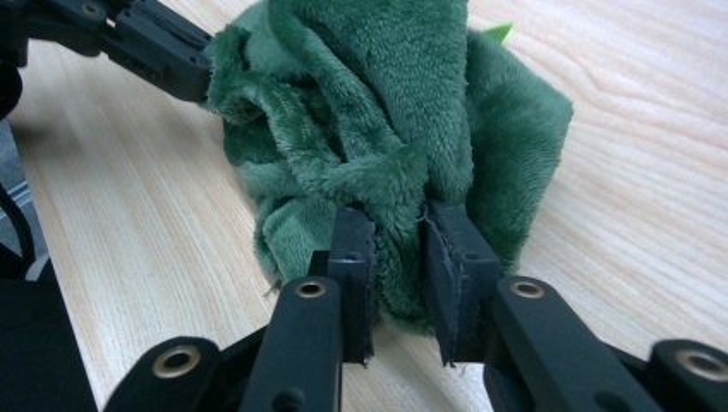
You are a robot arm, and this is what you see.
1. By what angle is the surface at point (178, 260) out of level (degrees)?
0 degrees
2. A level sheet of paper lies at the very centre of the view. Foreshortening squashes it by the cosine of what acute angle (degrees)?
33 degrees
